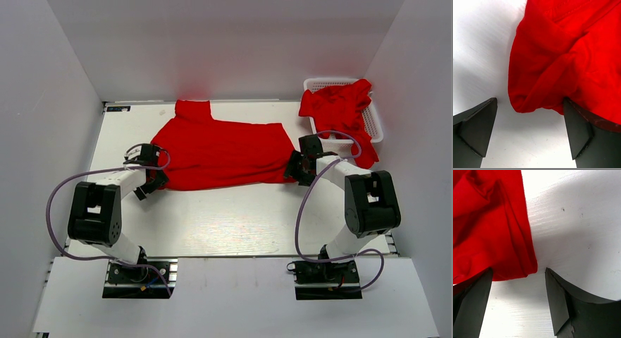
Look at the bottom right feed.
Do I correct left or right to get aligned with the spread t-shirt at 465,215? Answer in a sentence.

With the gripper as reference, the spread t-shirt at 465,215 sits to the left.

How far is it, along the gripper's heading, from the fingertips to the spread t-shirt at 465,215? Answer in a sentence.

The fingertips would draw level with the spread t-shirt at 465,215 after a forward move of 24 mm.

